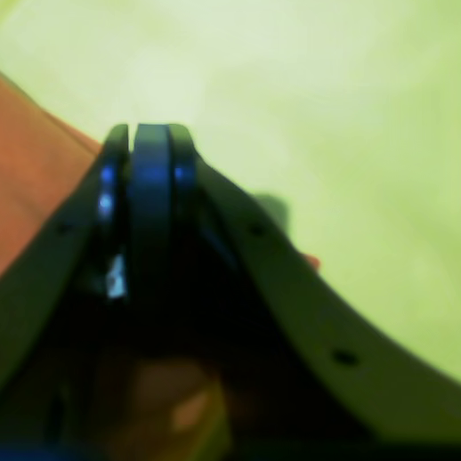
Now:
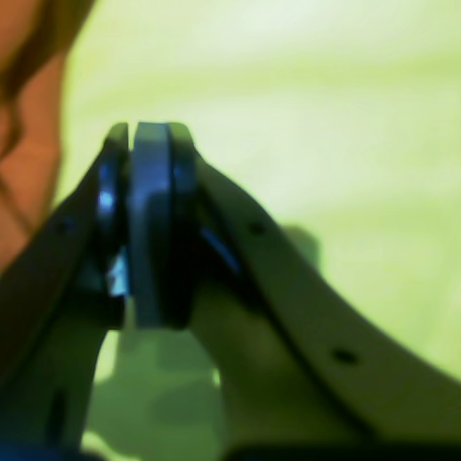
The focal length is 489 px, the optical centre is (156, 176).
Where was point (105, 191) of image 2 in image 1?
on the gripper
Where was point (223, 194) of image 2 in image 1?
on the gripper
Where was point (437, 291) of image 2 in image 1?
out of view
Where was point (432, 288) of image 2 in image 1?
out of view
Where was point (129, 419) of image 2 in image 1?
out of view
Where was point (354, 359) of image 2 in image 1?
on the gripper
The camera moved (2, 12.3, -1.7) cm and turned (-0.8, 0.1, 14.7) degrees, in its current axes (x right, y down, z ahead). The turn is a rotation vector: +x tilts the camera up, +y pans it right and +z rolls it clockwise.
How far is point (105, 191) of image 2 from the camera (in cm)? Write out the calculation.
In image 1: it moves with the camera, so can't triangulate
Estimated depth ≈ 9.3 cm
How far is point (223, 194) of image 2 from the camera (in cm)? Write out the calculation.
In image 1: it moves with the camera, so can't triangulate
Estimated depth ≈ 9.4 cm
